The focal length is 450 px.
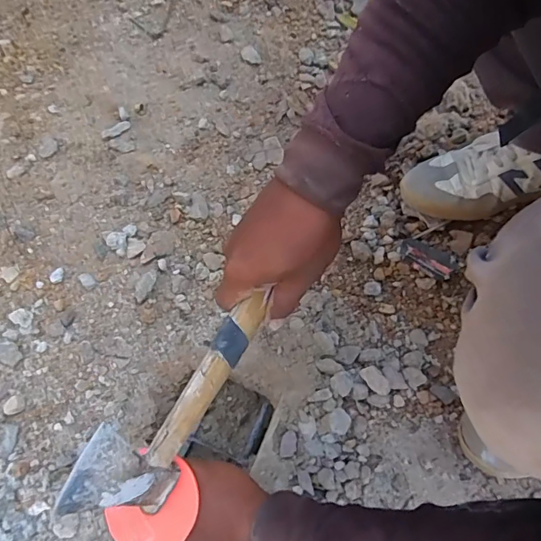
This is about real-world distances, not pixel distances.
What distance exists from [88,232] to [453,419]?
1.602 ft

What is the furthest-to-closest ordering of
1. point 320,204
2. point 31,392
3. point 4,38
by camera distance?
1. point 4,38
2. point 31,392
3. point 320,204

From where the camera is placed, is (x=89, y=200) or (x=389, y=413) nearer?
(x=389, y=413)

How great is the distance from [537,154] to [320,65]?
0.366m

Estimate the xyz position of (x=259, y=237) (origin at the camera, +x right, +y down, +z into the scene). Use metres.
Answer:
(-0.008, -0.024, 0.325)

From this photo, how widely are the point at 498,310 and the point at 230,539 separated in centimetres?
28.3

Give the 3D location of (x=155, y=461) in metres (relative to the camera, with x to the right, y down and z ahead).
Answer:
(-0.085, 0.142, 0.335)

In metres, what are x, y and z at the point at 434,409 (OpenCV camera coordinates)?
(0.186, 0.157, 0.512)

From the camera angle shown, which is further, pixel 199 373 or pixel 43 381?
pixel 43 381

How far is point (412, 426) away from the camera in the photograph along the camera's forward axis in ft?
1.679

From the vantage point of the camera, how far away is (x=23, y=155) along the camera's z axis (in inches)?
23.61

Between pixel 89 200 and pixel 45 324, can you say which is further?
pixel 89 200

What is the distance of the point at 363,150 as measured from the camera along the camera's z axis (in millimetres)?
296

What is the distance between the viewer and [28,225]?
0.560 meters

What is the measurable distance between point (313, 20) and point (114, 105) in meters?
0.376

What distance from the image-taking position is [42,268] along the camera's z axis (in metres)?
0.541

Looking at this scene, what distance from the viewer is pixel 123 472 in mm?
313

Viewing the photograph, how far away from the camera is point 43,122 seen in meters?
0.626

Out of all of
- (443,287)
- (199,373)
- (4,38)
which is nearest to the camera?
(199,373)

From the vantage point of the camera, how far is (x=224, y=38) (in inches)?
27.96

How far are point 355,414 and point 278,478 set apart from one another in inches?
4.35

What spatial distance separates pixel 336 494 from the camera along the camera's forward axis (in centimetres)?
47.5

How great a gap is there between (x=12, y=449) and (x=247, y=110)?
0.524 m
